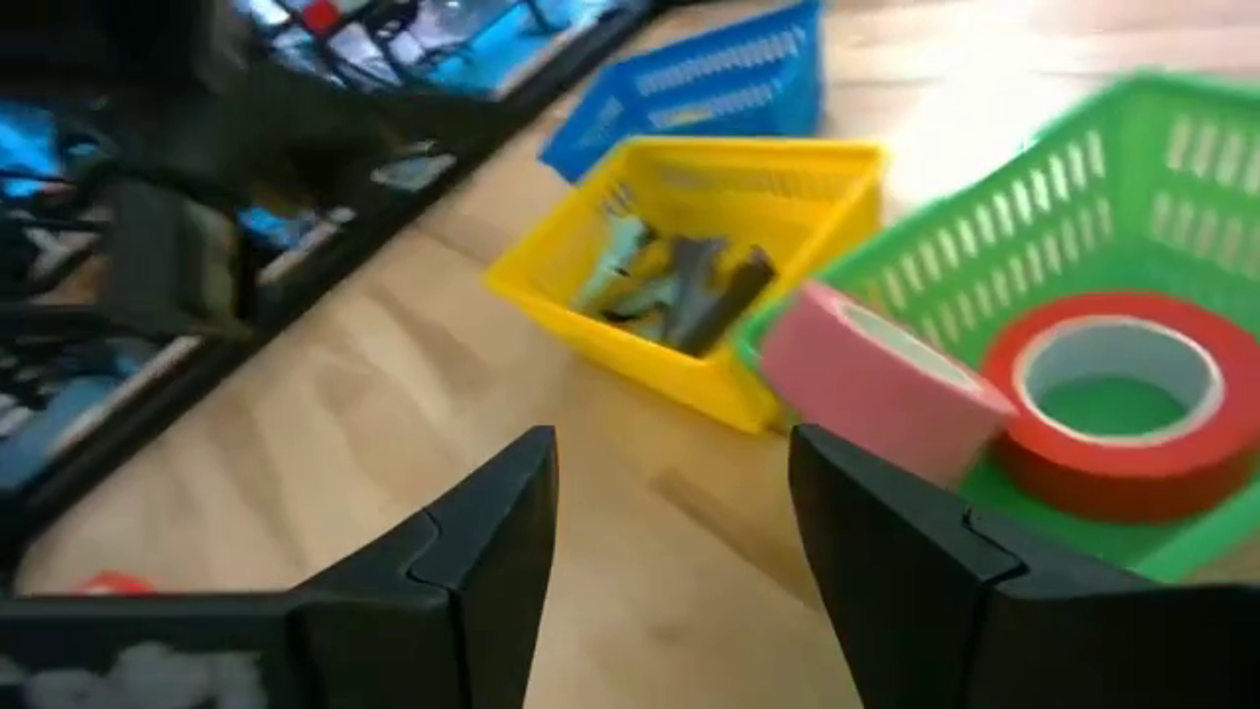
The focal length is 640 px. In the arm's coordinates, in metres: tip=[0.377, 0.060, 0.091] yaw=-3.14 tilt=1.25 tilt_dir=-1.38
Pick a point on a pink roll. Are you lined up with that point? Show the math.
Pink roll: at (869, 383)
Going straight down, the gripper lands at: (861, 674)
Gap right in the image ≈ 0.031 m
Gap up in the image ≈ 0.041 m
Image right, in the arm's axes = (cos(yaw), sin(yaw)) = (cos(-3.14), sin(-3.14)) = (-1.000, -0.002)
Image up, in the arm's axes = (-sin(yaw), cos(yaw)) = (0.002, -1.000)
Move = gap right × image right + gap up × image up = 0.031 × (-1.000, -0.002) + 0.041 × (0.002, -1.000) = (-0.031, -0.041) m
New position = tip + move = (0.377, 0.060) + (-0.031, -0.041) = (0.346, 0.019) m
Distance to move = √((-0.031)² + (-0.041)²) = 0.051 m
Lined up (within 0.02 m)? 0.051 ≥ 0.02, so no
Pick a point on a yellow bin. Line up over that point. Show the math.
Yellow bin: at (780, 195)
Going straight down, the gripper lands at: (861, 674)
Gap right in the image ≈ 0.024 m, after correcting for the viewing angle (in raw pixels, the point is left of the landing spot)
Gap up in the image ≈ 0.182 m
Image right, in the arm's axes = (cos(yaw), sin(yaw)) = (cos(-3.14), sin(-3.14)) = (-1.000, -0.002)
Image up, in the arm's axes = (-sin(yaw), cos(yaw)) = (0.002, -1.000)
Move = gap right × image right + gap up × image up = 0.024 × (-1.000, -0.002) + 0.182 × (0.002, -1.000) = (-0.024, -0.182) m
New position = tip + move = (0.377, 0.060) + (-0.024, -0.182) = (0.353, -0.122) m
Distance to move = √((-0.024)² + (-0.182)²) = 0.184 m
Lined up already (within 0.02 m)? 0.184 ≥ 0.02, so no
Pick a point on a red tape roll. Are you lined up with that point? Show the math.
Red tape roll: at (1156, 475)
Going straight down, the gripper lands at: (861, 674)
Gap right in the image ≈ 0.080 m
Gap up in the image ≈ 0.020 m
Image right, in the arm's axes = (cos(yaw), sin(yaw)) = (cos(-3.14), sin(-3.14)) = (-1.000, -0.002)
Image up, in the arm's axes = (-sin(yaw), cos(yaw)) = (0.002, -1.000)
Move = gap right × image right + gap up × image up = 0.080 × (-1.000, -0.002) + 0.020 × (0.002, -1.000) = (-0.080, -0.020) m
New position = tip + move = (0.377, 0.060) + (-0.080, -0.020) = (0.297, 0.040) m
Distance to move = √((-0.080)² + (-0.020)²) = 0.082 m
Lined up (within 0.02 m)? 0.082 ≥ 0.02, so no
